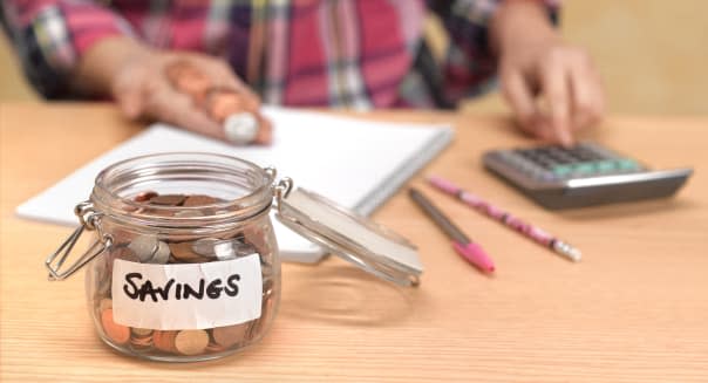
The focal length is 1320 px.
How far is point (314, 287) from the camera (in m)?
0.753
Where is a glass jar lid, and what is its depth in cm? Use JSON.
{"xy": [351, 236], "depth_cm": 69.4}
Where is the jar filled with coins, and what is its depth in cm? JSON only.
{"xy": [203, 251], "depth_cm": 65.3}
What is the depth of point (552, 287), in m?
0.762
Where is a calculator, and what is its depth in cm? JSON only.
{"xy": [581, 175], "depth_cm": 89.7}
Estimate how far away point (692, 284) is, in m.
0.775
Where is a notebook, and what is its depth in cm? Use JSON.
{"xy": [291, 152], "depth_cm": 95.6}
